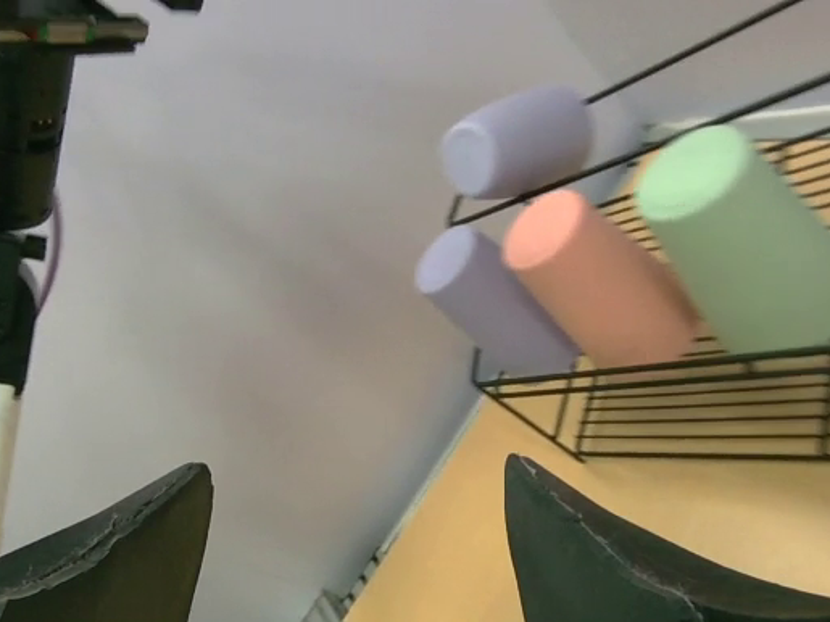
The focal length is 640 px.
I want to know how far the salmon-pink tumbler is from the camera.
Roughly 39.8 cm from the viewpoint.

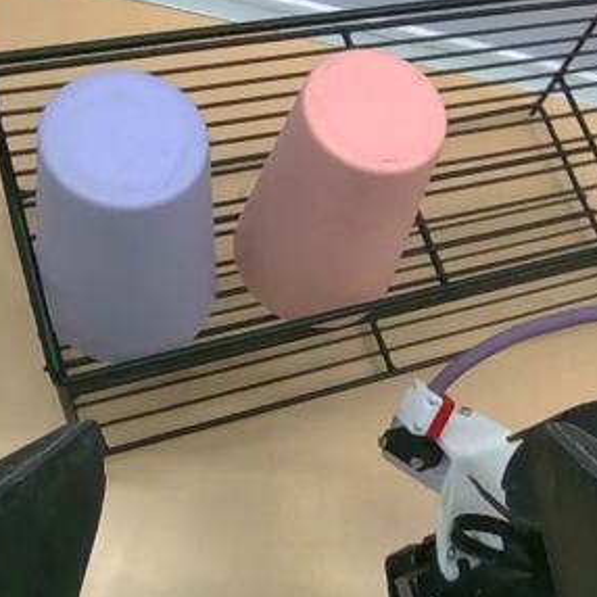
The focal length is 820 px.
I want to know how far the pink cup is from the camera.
Roughly 33.3 cm from the viewpoint.

